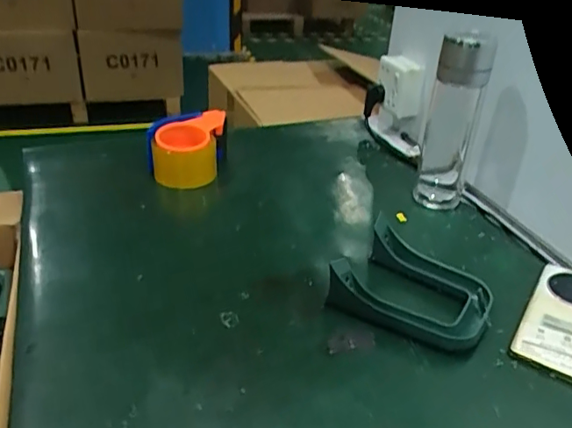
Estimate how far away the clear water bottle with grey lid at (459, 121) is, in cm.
73.6
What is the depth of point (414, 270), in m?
0.547
